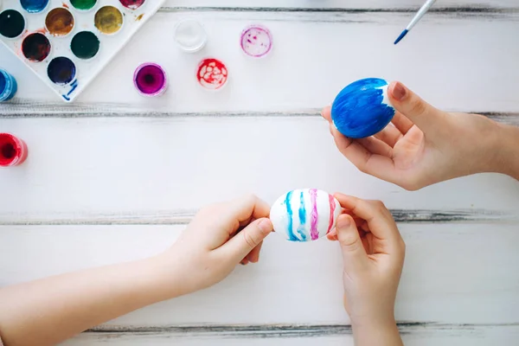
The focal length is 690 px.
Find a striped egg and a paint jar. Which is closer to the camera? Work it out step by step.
Striped egg: at (304, 214), depth ≈ 52.5 cm
Paint jar: at (190, 35), depth ≈ 62.0 cm
Comparison: 52.5 < 62.0
Closer: striped egg
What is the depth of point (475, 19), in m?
0.621
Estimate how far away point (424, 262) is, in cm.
61.9
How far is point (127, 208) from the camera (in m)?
0.622
